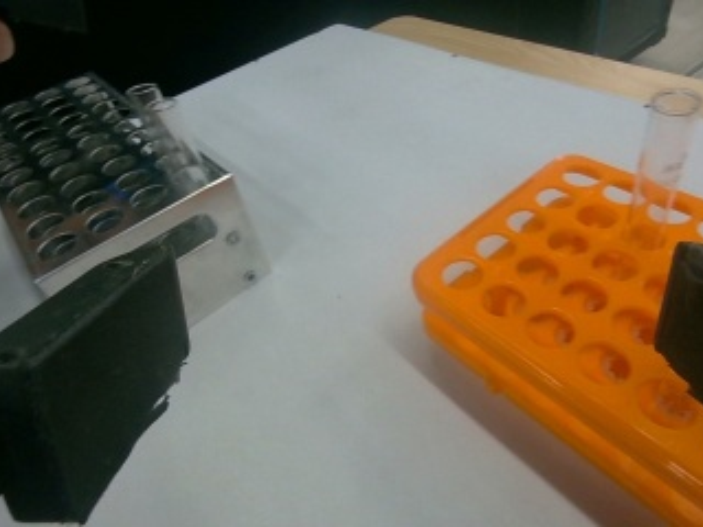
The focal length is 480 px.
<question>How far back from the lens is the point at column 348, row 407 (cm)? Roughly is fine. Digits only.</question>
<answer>23</answer>
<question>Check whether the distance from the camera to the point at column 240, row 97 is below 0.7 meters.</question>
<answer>yes</answer>
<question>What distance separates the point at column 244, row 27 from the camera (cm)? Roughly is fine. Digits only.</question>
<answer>74</answer>
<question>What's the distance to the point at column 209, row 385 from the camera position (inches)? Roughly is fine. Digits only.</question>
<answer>10</answer>
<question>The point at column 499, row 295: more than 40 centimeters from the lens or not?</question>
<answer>no</answer>
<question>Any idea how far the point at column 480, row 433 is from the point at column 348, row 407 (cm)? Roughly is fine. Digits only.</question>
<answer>6</answer>
